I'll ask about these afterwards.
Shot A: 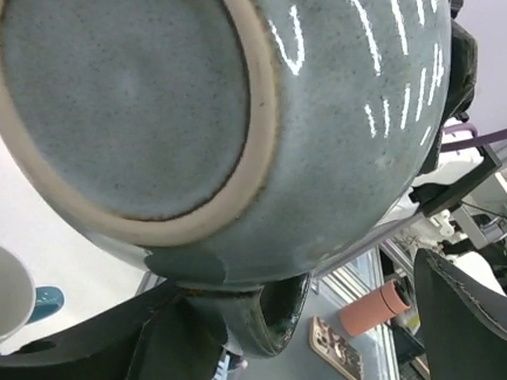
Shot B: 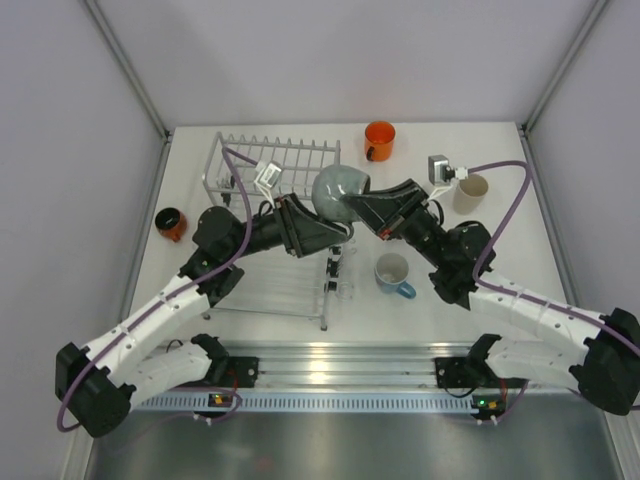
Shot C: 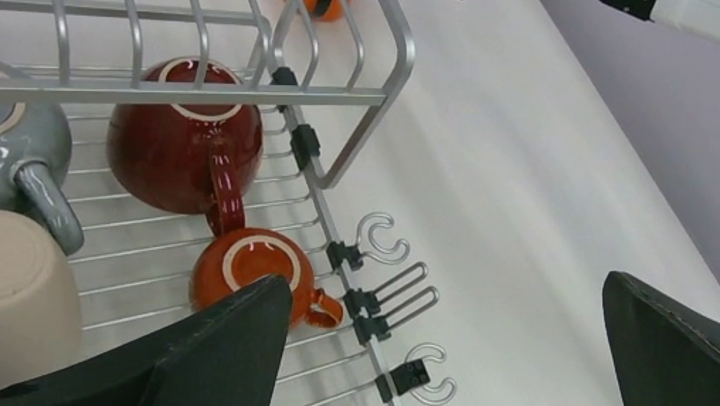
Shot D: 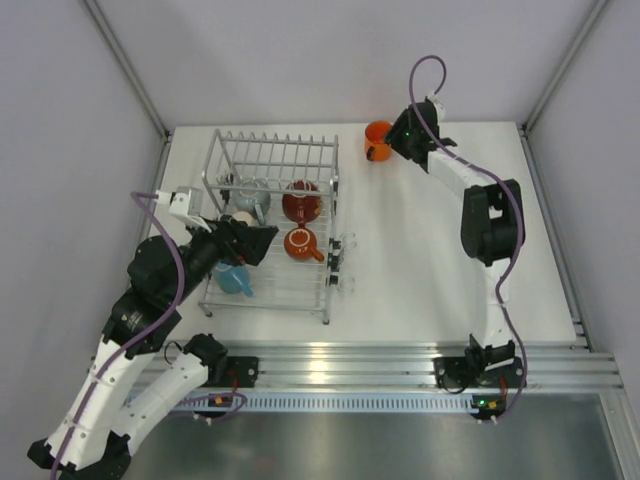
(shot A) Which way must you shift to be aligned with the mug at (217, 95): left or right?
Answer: left
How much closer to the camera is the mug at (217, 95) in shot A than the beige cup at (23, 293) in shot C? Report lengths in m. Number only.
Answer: 0.189
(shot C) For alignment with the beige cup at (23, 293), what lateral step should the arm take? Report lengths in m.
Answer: 0.193 to the left
